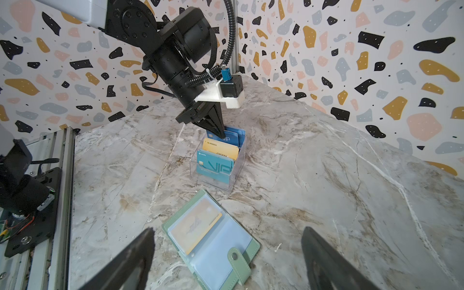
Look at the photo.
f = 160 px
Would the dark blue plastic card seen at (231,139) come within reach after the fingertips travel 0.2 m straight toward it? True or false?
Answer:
False.
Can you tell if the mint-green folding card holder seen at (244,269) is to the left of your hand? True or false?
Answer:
False.
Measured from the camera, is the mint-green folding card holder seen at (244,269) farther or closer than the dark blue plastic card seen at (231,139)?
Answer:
Closer.
